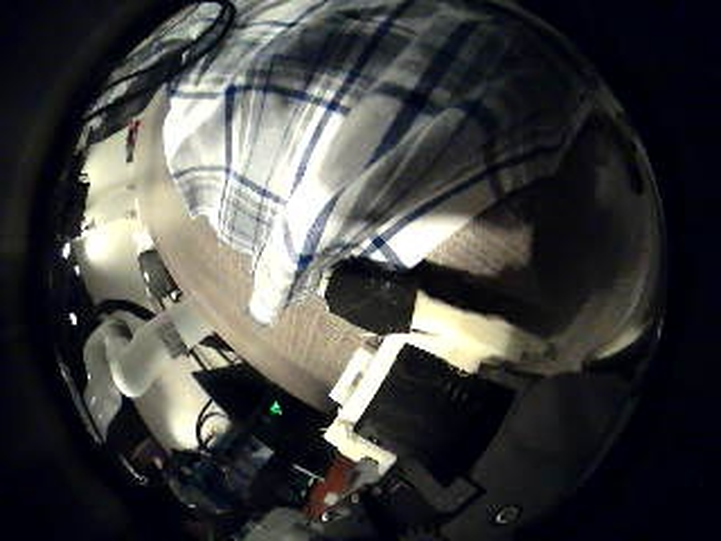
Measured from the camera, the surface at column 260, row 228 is 7 centimeters away.
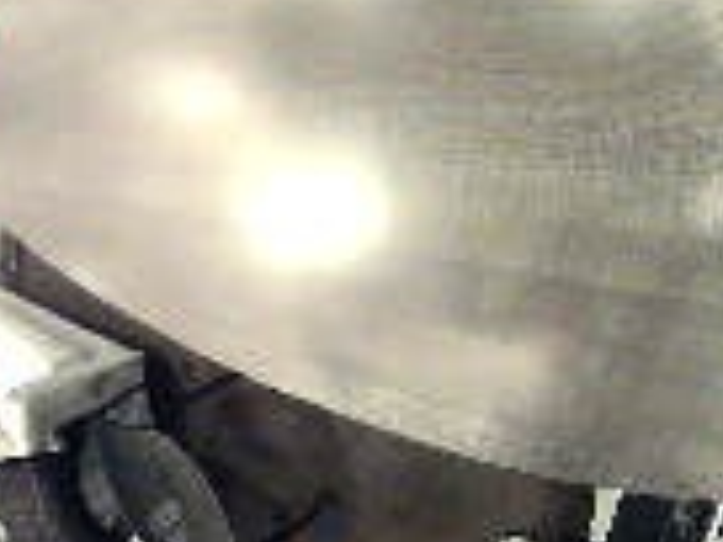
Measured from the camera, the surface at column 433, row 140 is 18 centimeters away.
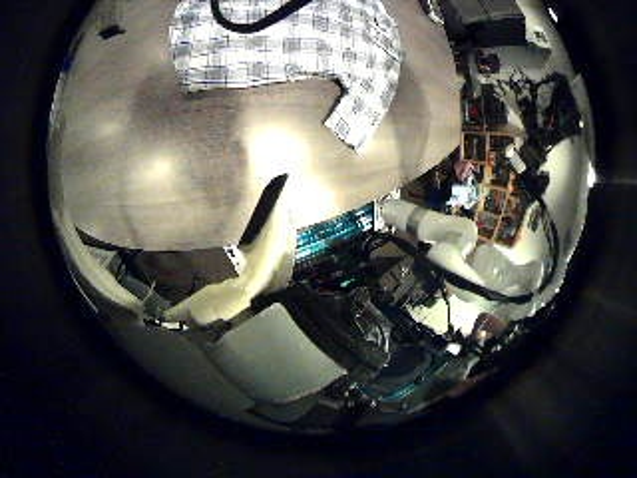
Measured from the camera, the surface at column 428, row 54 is 43 centimeters away.
